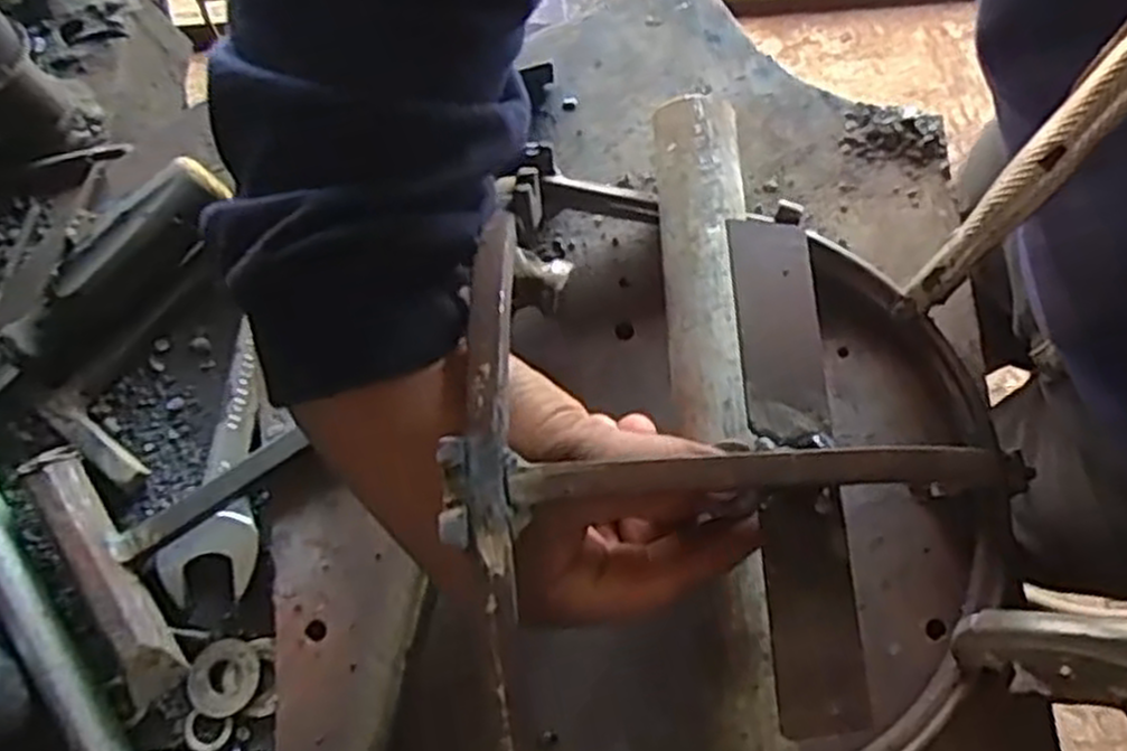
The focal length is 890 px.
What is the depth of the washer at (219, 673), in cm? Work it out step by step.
Endpoints: (224, 638), (223, 718)
Physical size ≈ 3.1 cm
Size in pixels = √((224 - 223)² + (718 - 638)²) = 80 px
Distance from the camera = focal length × physical size / size in pixels = 890 × 3.1 / 80 = 34.5 cm
